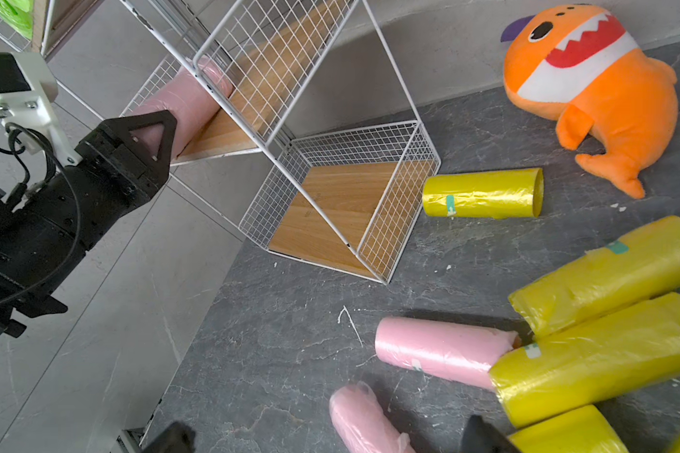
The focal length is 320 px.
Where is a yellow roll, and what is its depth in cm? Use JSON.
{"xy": [666, 255], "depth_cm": 24.7}
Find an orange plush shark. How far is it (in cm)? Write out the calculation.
Position in the image: (582, 77)
Edges: (518, 20), (663, 150)
Size in the image = √((663 − 518)² + (150 − 20)²) = 195 px
Physical size ≈ 20.9 cm
Distance from the camera = focal length × physical size ÷ size in the image = 320 × 20.9 ÷ 195 = 34.3 cm
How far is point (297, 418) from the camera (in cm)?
42.3
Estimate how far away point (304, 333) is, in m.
0.488
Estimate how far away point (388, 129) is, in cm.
61.1
